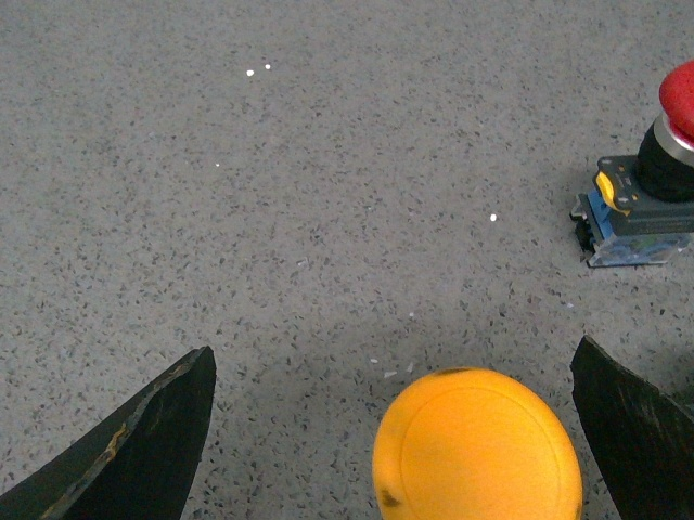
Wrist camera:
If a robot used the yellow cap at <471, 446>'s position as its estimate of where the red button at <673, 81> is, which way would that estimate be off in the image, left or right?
Left.
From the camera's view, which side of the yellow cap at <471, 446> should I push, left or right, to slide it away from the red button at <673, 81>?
Right.
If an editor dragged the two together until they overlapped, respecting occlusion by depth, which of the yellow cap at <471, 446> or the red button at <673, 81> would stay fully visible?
The yellow cap.
